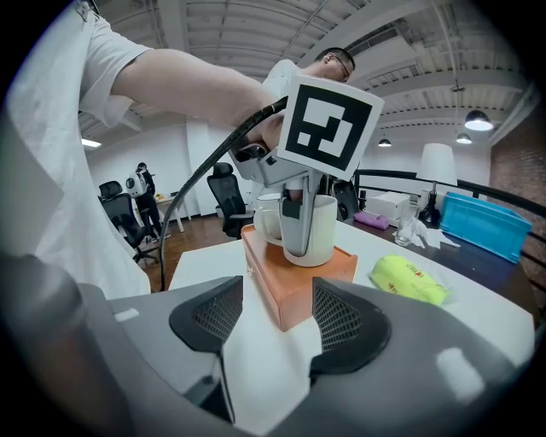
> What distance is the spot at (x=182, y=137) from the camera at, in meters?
Roughly 2.745 m.
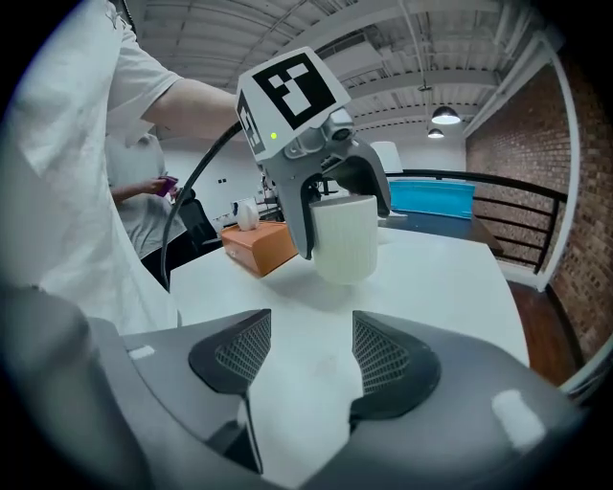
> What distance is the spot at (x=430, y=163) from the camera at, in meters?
Roughly 3.320 m.
